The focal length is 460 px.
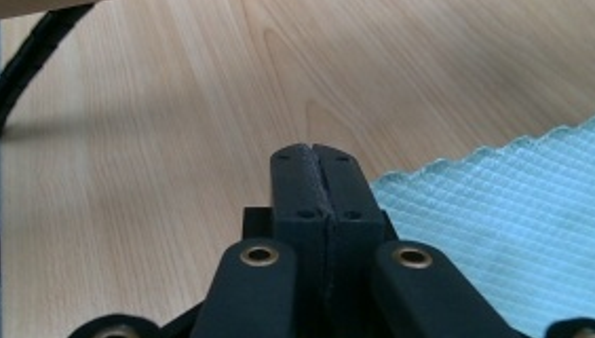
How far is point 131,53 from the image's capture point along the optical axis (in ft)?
0.764

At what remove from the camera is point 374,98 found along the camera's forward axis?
224 millimetres

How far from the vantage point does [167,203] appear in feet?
0.595

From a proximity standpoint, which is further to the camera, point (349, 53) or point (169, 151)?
point (349, 53)

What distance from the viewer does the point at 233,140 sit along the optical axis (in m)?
0.203

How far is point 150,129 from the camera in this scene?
0.204m

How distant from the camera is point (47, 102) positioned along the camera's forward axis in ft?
0.688

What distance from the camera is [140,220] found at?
17.6 cm

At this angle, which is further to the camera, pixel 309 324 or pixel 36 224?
pixel 36 224

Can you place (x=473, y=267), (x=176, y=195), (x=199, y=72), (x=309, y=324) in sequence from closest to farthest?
1. (x=309, y=324)
2. (x=473, y=267)
3. (x=176, y=195)
4. (x=199, y=72)

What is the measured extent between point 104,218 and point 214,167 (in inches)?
1.90

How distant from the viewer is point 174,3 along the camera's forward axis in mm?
261

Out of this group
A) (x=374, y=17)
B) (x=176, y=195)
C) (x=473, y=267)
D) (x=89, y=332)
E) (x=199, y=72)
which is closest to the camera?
(x=89, y=332)

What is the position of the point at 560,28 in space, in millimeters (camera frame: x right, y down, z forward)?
(148, -79, 266)

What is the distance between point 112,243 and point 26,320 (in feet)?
0.123

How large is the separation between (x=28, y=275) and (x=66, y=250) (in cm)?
1.5

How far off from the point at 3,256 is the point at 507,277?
0.181m

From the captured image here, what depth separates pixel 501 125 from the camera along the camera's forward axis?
0.218 m

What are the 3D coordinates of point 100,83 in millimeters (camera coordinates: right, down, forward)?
(-97, -42, 219)

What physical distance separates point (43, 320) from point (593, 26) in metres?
0.311

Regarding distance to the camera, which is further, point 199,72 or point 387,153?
point 199,72

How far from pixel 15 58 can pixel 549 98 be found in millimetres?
252

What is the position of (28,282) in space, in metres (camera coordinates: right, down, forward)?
(-0.096, 0.040, 0.158)
